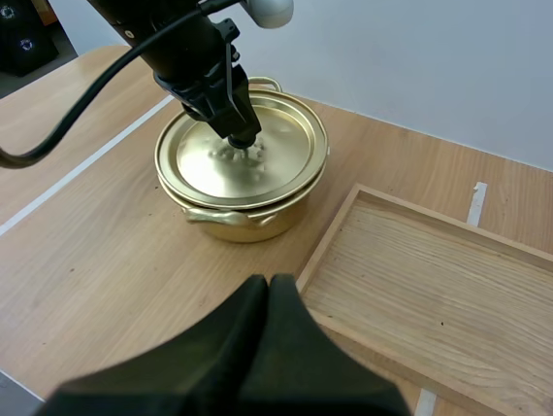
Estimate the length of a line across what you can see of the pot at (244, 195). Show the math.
True size ≈ 16.6 cm
Edges: (176, 202), (322, 126)
Size in the image = √((322 − 176)² + (202 − 126)²) = 165 px
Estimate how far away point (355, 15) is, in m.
0.44
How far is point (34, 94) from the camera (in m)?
0.56
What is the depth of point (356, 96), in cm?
52.1
